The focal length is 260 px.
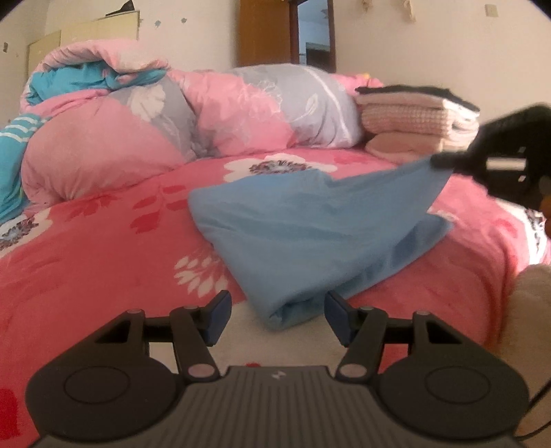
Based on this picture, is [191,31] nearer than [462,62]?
No

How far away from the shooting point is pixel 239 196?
1.087ft

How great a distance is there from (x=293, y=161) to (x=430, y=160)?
0.426 m

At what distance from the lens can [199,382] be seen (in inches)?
2.27

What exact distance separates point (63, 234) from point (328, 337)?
0.413 metres

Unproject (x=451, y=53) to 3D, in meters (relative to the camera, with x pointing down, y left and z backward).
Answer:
(-1.088, -1.040, -0.963)

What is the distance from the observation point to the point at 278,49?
222.1 centimetres

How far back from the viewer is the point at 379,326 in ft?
0.267

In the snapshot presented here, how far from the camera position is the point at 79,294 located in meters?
0.186

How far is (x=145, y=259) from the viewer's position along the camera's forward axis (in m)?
0.242

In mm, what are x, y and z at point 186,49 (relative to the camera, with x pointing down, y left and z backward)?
(-1875, 911, -1971)

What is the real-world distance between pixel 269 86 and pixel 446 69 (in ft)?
4.306

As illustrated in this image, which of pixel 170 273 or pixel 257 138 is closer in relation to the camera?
pixel 170 273

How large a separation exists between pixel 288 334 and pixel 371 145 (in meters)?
0.678

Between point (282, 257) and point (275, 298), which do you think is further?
point (282, 257)

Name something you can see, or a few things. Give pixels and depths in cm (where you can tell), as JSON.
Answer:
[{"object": "pink flowered bedspread", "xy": [103, 248], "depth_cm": 26.6}, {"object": "blue garment", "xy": [310, 224]}]

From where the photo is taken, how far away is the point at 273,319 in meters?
0.160

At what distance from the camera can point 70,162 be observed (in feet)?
1.250
